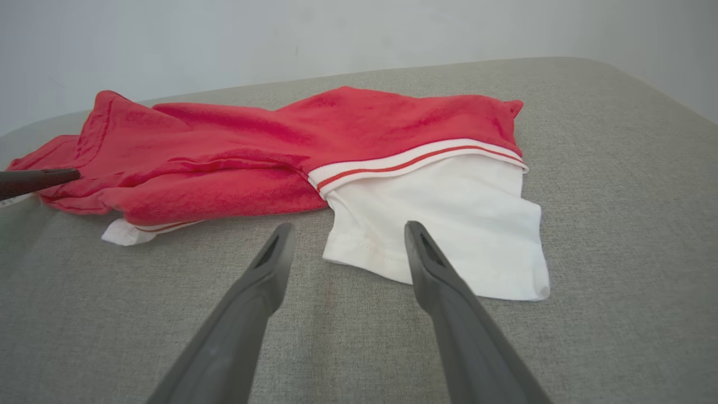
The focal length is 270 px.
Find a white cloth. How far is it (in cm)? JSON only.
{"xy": [457, 194], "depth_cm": 17.9}
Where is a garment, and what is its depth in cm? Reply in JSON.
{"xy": [183, 164], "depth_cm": 20.1}
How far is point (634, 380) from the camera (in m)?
0.123
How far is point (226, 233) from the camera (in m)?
0.197
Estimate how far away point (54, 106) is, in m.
0.637
